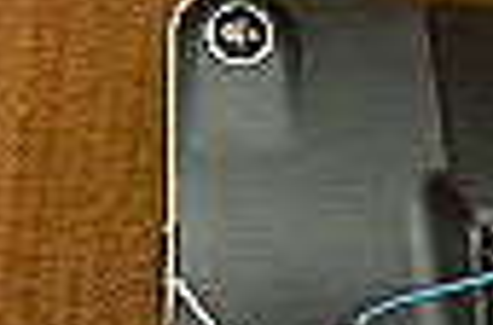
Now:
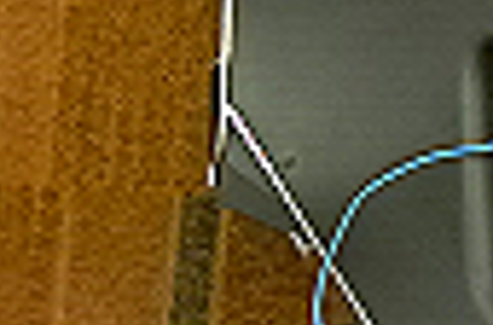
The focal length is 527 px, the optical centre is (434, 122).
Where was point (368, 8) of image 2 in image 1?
[312, 161]
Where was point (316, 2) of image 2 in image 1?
[260, 162]
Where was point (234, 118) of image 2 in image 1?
[182, 288]
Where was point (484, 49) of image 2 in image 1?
[428, 186]
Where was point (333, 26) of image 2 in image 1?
[279, 182]
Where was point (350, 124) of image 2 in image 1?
[301, 279]
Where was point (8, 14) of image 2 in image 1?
out of view
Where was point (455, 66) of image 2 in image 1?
[400, 207]
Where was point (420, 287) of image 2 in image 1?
out of view
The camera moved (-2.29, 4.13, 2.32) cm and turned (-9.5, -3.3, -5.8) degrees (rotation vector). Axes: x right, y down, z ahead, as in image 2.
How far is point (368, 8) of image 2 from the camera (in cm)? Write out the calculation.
In image 1: (312, 161)
Lens distortion: small
Without the rotation = (312, 161) rotated by (9.5, 3.3, 5.8) degrees = (344, 63)
Disparity in y = 63 - 8 = 55 px
Pixels from centre = 63 - 122 = -59 px
Depth = (focal length * move down - pixels from centre * move ahead) / disparity = (527 * 4.13 - (-59) * 2.32) / 55 = (2176.51 - (-136.88)) / 55 = 2313.39 / 55 = 42.1 cm
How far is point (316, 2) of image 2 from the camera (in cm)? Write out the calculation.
In image 1: (260, 162)
Lens distortion: small
Without the rotation = (260, 162) rotated by (9.5, 3.3, 5.8) degrees = (294, 59)
Disparity in y = 59 - 2 = 57 px
Pixels from centre = 59 - 122 = -63 px
Depth = (focal length * move down - pixels from centre * move ahead) / disparity = (527 * 4.13 - (-63) * 2.32) / 57 = (2176.51 - (-146.16)) / 57 = 2322.67 / 57 = 40.7 cm
